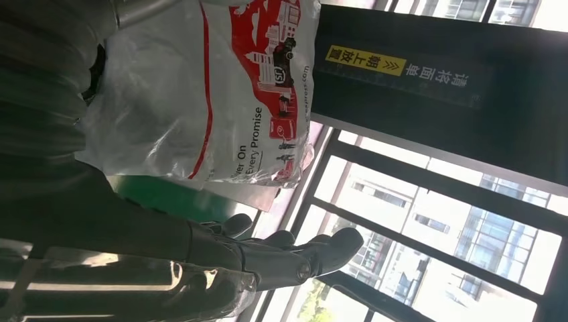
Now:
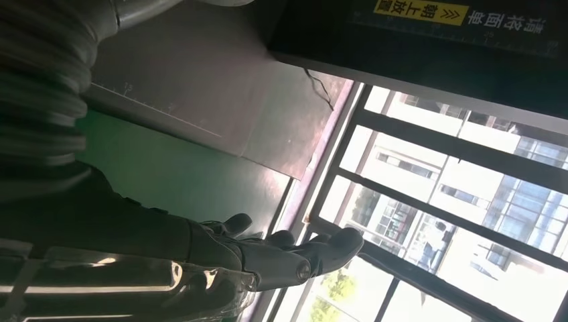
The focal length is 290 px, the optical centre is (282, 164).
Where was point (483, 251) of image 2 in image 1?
[457, 280]
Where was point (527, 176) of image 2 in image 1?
[491, 207]
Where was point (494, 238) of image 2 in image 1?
[464, 268]
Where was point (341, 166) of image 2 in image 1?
[315, 195]
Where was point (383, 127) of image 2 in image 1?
[357, 158]
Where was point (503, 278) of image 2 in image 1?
[475, 307]
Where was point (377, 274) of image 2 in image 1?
[353, 305]
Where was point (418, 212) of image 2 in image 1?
[393, 242]
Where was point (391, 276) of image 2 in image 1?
[366, 308]
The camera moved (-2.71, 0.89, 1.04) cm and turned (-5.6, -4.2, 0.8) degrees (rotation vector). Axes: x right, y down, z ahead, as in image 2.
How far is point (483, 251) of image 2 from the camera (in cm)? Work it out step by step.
Match in image 1: (457, 280)
Lens distortion: small
Corrected for the turn = (457, 280) rotated by (5.6, 4.2, -0.8) degrees = (482, 250)
Disparity in x = 482 - 483 = -1 px, too small to triangulate
Depth ≈ 250.6 cm
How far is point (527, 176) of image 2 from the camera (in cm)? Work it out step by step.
Match in image 1: (491, 207)
Lens distortion: small
Corrected for the turn = (491, 207) rotated by (5.6, 4.2, -0.8) degrees = (523, 177)
Disparity in x = 523 - 527 = -4 px, too small to triangulate
Depth ≈ 255.5 cm
